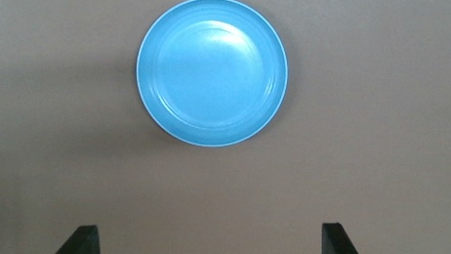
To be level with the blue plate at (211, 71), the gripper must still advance 0.36 m.
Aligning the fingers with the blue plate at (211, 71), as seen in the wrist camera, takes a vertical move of 0.05 m up.
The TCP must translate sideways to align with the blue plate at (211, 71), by 0.02 m left.
